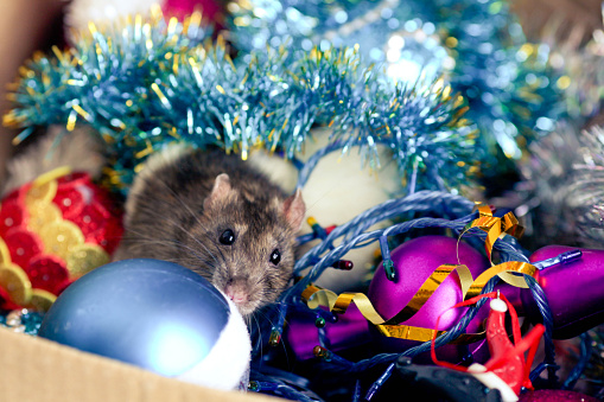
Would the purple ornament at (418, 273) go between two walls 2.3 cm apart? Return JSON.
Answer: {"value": false}
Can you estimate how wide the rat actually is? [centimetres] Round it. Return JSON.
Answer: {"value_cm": 5}
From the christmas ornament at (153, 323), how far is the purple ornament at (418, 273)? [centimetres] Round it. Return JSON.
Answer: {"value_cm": 11}
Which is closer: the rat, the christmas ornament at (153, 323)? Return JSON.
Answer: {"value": "christmas ornament"}
